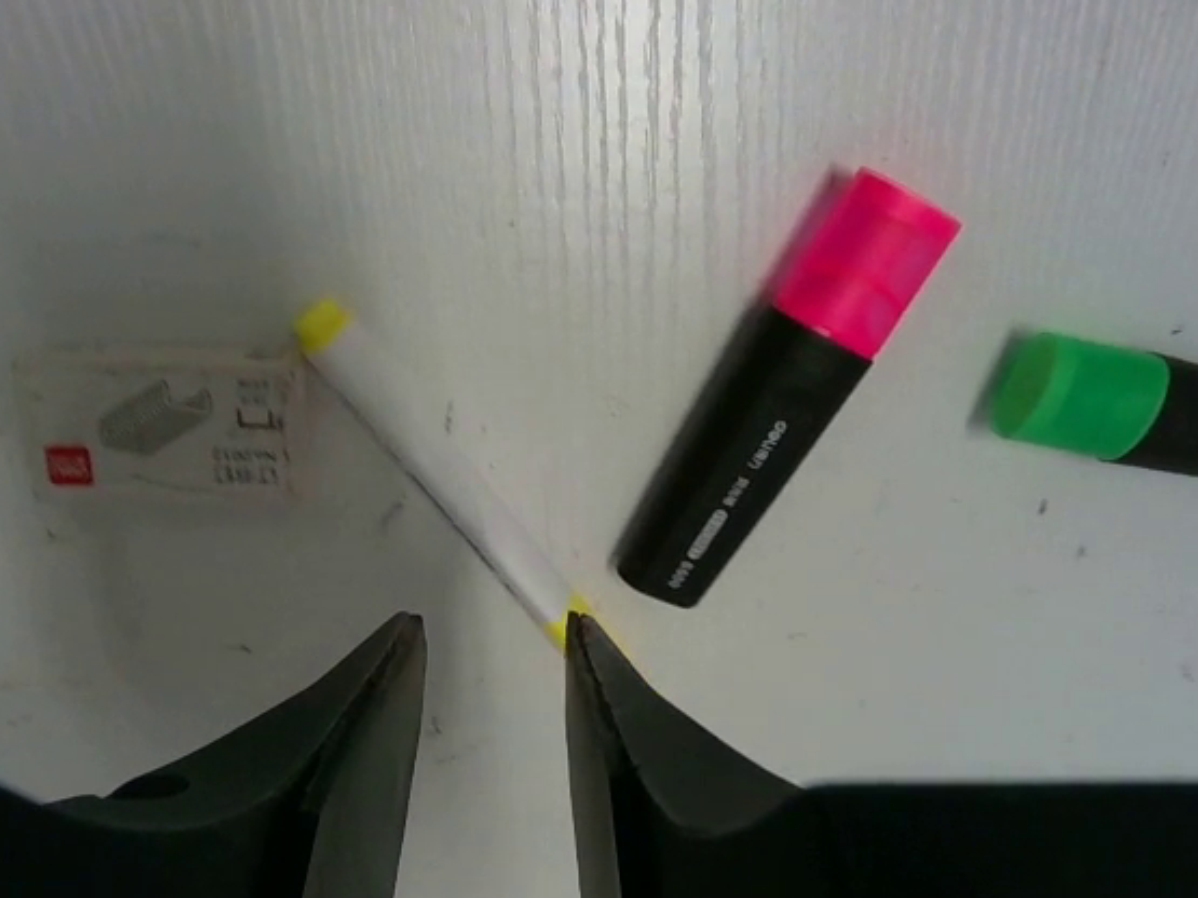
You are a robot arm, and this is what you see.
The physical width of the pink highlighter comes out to 25 millimeters.
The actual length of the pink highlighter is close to 104 millimeters.
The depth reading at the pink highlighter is 179 millimeters.
